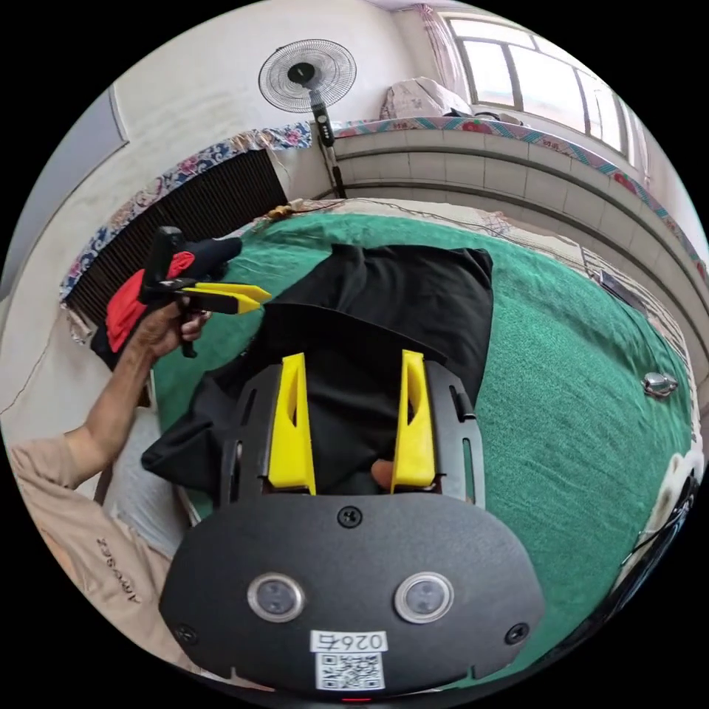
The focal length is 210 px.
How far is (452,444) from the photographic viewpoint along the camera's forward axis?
6.7cm

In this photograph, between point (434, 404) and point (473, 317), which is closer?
point (434, 404)

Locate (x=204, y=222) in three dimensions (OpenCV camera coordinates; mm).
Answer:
(-797, -717, 770)

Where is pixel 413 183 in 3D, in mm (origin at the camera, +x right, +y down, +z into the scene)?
(352, -1108, 1003)

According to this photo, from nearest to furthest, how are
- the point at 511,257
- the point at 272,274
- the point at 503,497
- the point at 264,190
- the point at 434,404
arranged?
1. the point at 434,404
2. the point at 503,497
3. the point at 511,257
4. the point at 272,274
5. the point at 264,190

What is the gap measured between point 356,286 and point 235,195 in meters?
1.115

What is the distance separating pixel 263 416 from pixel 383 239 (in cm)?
48.0

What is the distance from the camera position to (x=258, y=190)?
2.890ft

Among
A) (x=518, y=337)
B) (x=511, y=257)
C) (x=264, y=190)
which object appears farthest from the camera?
(x=264, y=190)

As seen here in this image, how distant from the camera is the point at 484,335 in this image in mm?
247

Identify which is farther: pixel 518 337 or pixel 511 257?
pixel 511 257

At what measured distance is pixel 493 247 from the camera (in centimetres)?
35.1

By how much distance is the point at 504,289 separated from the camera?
0.291 metres

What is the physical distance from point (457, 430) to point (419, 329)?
217mm

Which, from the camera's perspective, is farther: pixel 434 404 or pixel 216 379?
pixel 216 379

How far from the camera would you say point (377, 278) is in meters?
0.351

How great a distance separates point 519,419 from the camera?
18.8 cm

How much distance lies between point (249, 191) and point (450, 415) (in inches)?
54.69

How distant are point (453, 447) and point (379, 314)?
0.847ft

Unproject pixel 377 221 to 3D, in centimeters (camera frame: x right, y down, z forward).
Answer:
(5.4, -37.6, 49.4)

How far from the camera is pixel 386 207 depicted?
1.987ft

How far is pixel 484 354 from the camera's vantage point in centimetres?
23.5

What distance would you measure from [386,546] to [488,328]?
291 millimetres
